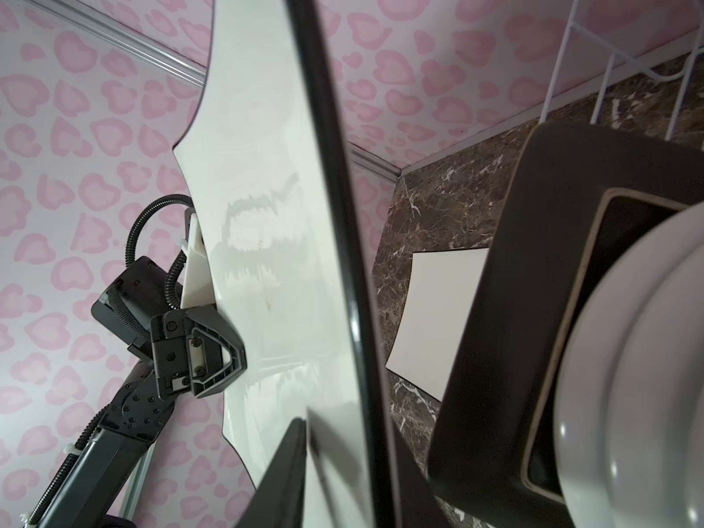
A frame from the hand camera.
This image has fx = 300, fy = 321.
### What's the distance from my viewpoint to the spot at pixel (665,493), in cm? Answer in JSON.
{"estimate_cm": 10.8}

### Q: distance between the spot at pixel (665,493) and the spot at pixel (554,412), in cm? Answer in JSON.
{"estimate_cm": 3.7}

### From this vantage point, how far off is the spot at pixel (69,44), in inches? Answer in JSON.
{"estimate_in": 22.3}

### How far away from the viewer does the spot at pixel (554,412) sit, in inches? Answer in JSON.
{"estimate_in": 5.4}

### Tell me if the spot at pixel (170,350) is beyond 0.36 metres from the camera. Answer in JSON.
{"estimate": false}

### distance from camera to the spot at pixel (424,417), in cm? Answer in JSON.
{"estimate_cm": 46.1}

